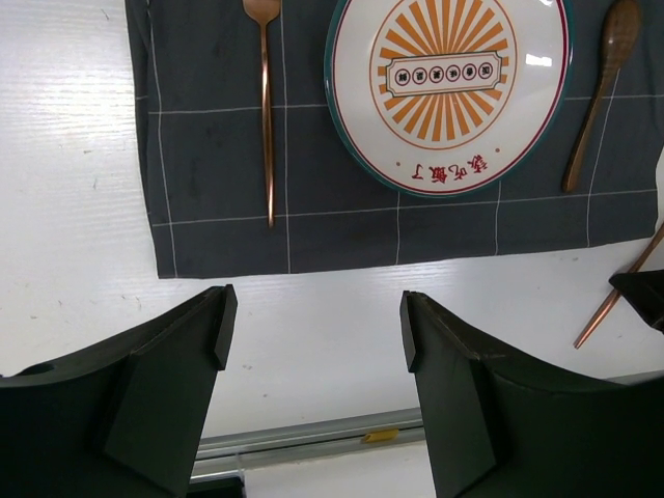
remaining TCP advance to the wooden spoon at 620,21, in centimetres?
27.4 centimetres
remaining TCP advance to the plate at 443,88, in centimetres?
23.1 centimetres
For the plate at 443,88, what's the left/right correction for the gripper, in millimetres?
right: 95 millimetres
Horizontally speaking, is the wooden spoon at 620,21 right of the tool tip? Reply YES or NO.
YES
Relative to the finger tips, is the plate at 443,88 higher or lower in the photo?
higher
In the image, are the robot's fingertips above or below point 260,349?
above
